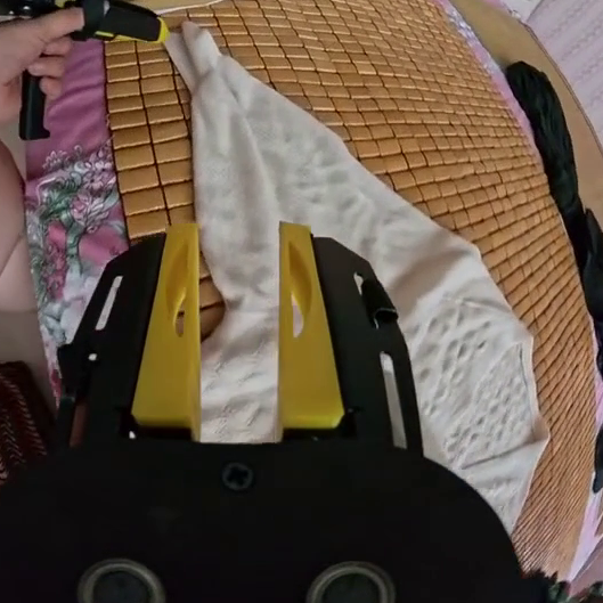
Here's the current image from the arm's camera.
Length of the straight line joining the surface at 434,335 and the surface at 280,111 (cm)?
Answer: 32.7
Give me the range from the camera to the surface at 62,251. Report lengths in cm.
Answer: 23.5
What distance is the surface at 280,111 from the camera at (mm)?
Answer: 335
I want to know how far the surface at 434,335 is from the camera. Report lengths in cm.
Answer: 38.2
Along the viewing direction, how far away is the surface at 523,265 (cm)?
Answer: 50.0
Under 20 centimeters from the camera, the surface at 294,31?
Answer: No.
